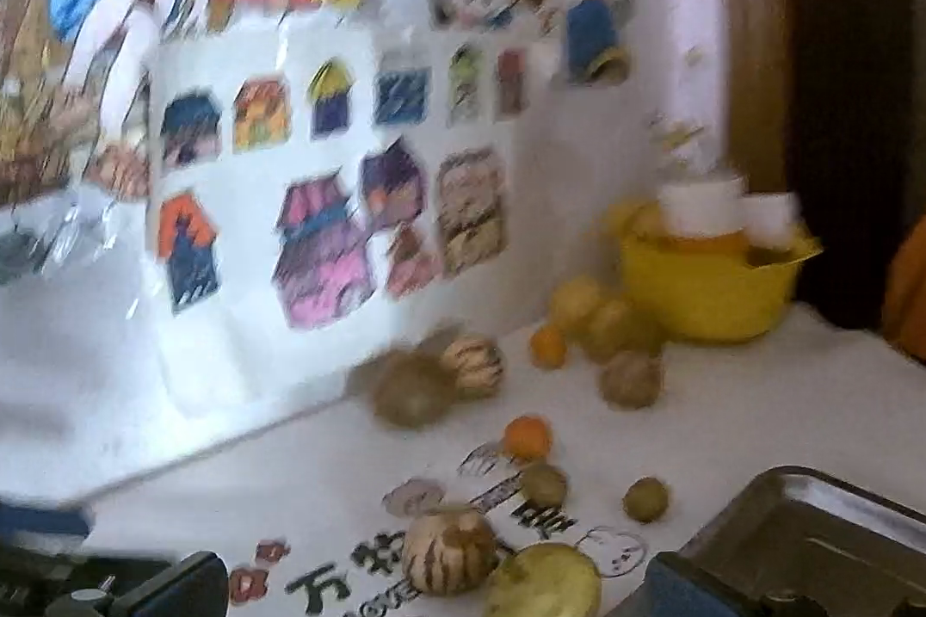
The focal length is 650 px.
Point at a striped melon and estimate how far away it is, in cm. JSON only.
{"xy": [451, 551], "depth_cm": 33.1}
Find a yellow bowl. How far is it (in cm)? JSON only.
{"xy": [713, 293], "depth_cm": 52.1}
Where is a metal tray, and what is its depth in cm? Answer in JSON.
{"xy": [851, 542], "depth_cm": 34.0}
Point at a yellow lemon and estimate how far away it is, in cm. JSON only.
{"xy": [541, 615], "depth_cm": 28.1}
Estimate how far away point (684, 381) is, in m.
0.527
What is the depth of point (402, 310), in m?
0.518
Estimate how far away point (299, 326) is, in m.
0.473
